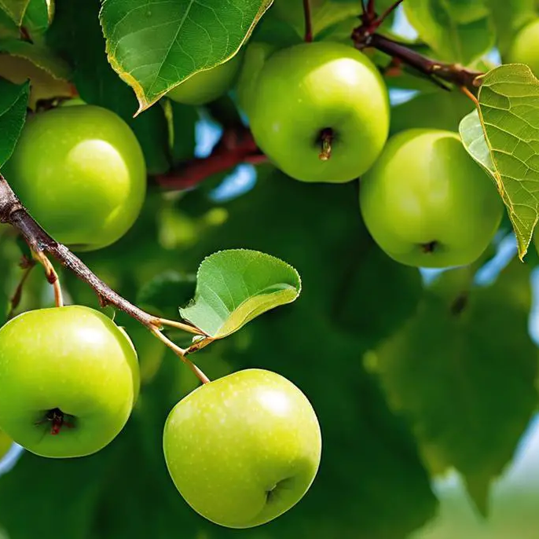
Operator: Quick one: depth of the sunlit leaf at (518, 143), in cm? Digits only.
Robot: 56.8
